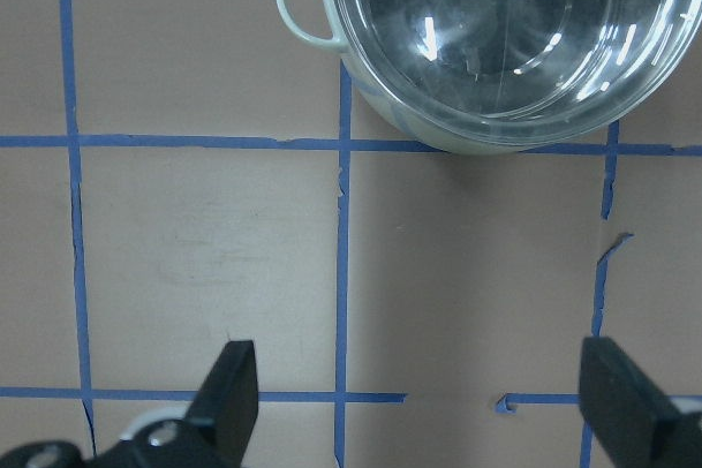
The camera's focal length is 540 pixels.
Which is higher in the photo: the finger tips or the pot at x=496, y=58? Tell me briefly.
In the photo, the pot at x=496, y=58 appears higher than the finger tips.

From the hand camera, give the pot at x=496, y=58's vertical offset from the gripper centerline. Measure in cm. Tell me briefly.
Around 11.1 cm up, I think.

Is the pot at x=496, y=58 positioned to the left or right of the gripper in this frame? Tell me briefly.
Right for the pot at x=496, y=58.

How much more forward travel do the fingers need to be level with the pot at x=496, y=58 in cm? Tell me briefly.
Estimated 30.5 cm.

